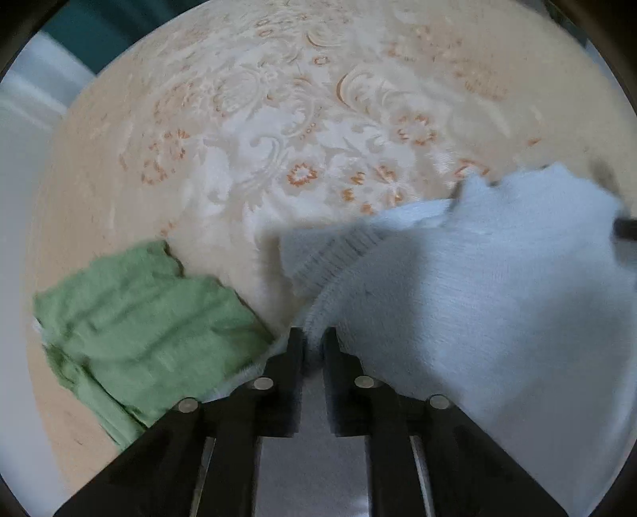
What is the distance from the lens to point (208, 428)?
0.064 meters

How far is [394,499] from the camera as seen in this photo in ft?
0.132

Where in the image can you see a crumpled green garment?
(147,325)

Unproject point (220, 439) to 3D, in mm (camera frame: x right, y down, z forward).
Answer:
(-22, 36, 54)

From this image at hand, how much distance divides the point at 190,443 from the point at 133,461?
0.58 inches

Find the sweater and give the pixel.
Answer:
(478, 302)

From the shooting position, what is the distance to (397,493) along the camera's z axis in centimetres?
4.2

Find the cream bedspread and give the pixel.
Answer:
(278,131)

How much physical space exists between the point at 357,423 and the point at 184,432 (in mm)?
42

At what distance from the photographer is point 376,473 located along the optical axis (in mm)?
47

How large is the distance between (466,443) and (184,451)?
0.207 feet

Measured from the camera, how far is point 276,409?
0.070 metres

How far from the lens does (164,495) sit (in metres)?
0.038

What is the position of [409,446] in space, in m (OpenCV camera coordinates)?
(0.019, 0.036, 0.053)

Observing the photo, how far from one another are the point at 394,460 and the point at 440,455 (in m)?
0.011

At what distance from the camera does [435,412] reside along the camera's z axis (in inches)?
2.51

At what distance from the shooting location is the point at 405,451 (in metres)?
0.052
